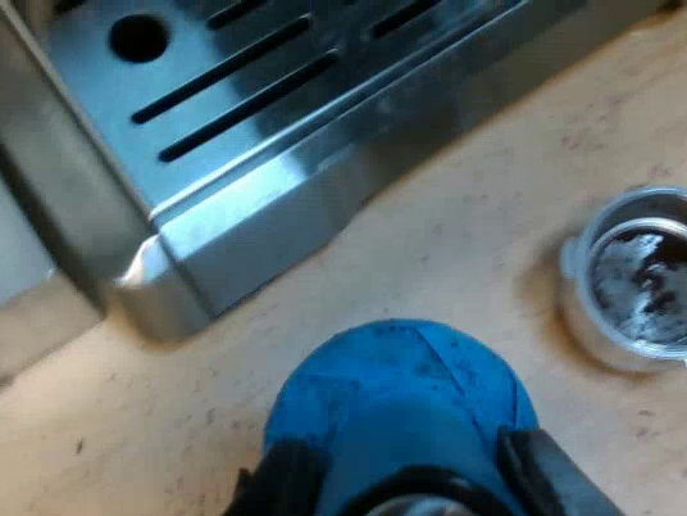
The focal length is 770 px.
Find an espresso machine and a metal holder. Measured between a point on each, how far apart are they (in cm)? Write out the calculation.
Espresso machine: pixel (254, 141), depth ≈ 24.6 cm
Metal holder: pixel (577, 289), depth ≈ 26.2 cm
Gap in the image plane ≈ 11.6 cm
Depth gap = 26.2 - 24.6 = 1.6 cm
Total distance = √(gap in the image plane² + depth gap²) = √(11.6² + 1.6²) = 11.7 cm
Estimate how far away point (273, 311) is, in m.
0.291
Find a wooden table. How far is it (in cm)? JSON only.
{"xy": [87, 487], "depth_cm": 26.9}
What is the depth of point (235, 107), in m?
0.249
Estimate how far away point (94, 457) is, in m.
0.272
